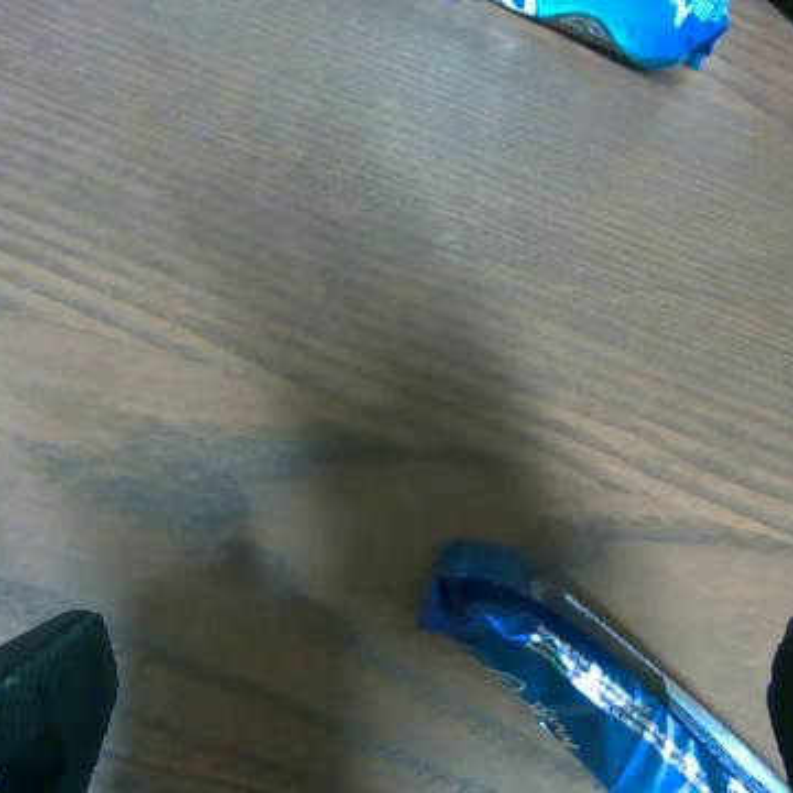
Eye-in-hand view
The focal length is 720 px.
What's the straight-line gap from fingertip to the bright blue packet at (659, 34)? Round it.
=> 0.26 metres
In the wrist-mounted camera's frame, is an up or a down shift needed to point at the blue-edged packet at (611, 705)?
=> down
How far past the fingertips, in the pointing direction, is the blue-edged packet at (611, 705)? Round it.
=> 0.05 metres
Is the blue-edged packet at (611, 705) left or right of the robot hand?
=> right
